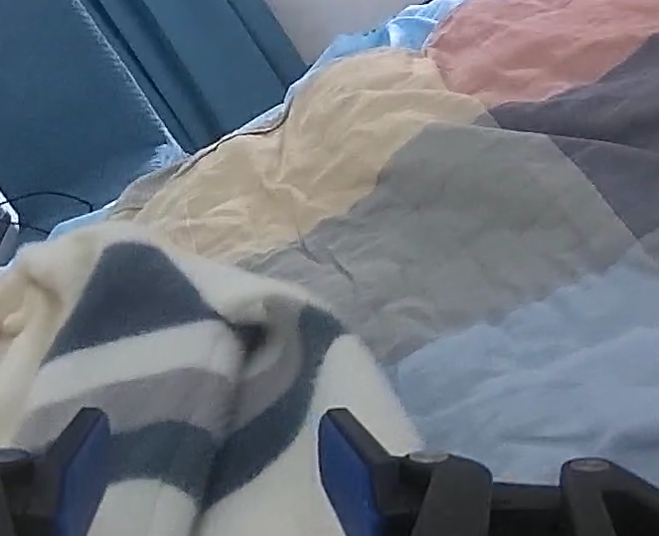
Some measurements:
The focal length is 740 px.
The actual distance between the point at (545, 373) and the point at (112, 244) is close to 0.271 m.
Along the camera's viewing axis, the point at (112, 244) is 0.441 m out.
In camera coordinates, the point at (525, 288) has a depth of 0.341 m.
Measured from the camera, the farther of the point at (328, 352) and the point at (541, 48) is the point at (541, 48).
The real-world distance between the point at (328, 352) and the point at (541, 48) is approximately 0.264 m.
